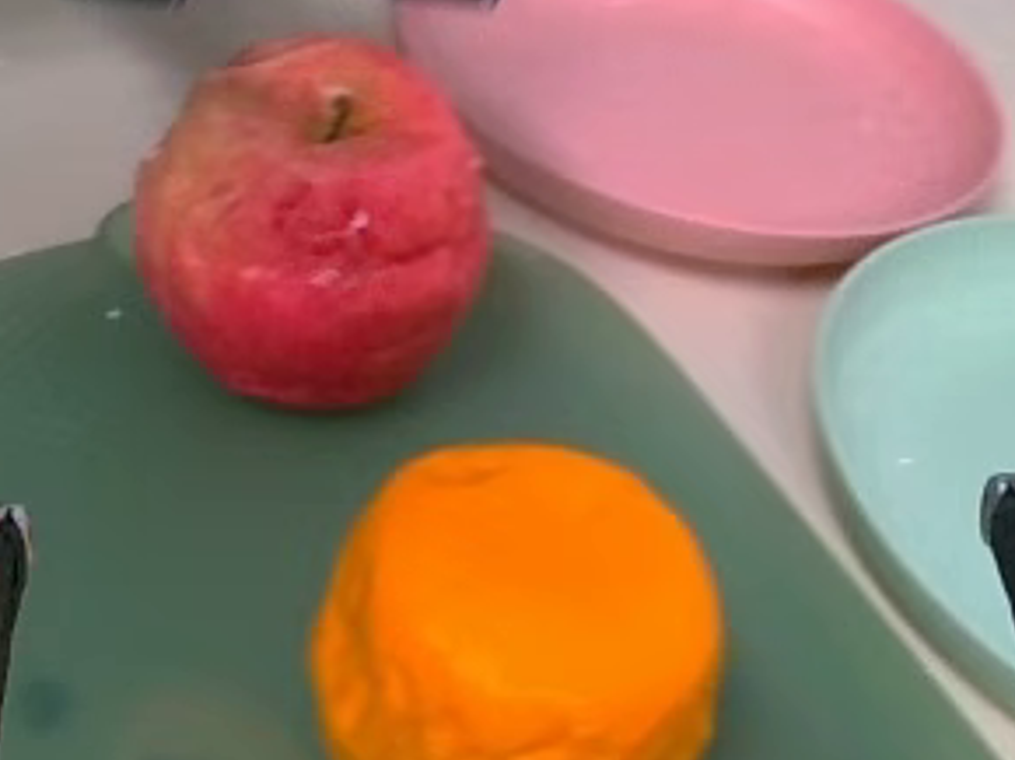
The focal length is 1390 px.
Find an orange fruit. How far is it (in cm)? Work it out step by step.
Pixel: (516, 642)
Opposite edges: (336, 562), (705, 746)
Apparent span = √((705 - 336)² + (746 - 562)²) = 412 px
Real span ≈ 6.9 cm
Distance from the camera = focal length · real span / apparent span = 1390 · 6.9 / 412 = 23.3 cm
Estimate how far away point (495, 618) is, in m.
0.215
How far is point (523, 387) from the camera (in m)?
0.336
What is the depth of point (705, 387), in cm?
34.7
